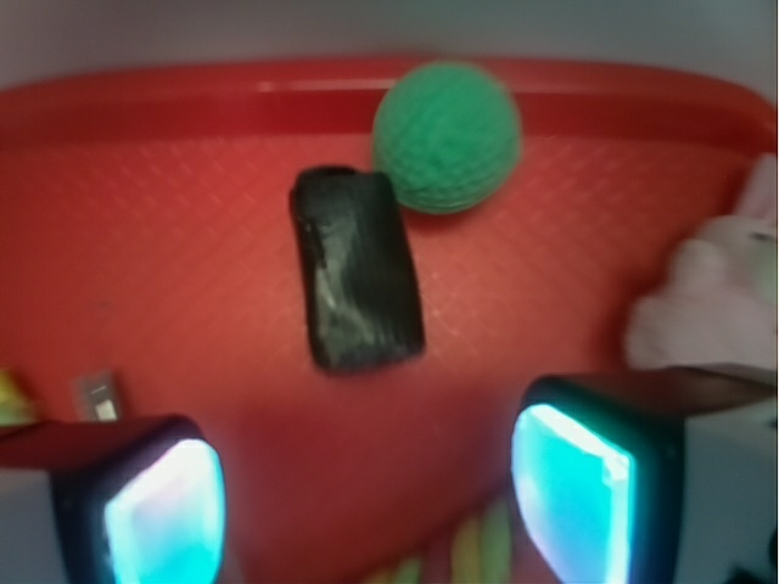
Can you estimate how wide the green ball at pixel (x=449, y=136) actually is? About 3.7 centimeters.
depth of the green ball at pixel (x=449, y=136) About 9.4 centimeters.
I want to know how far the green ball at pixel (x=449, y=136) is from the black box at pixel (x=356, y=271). About 4.2 centimeters.
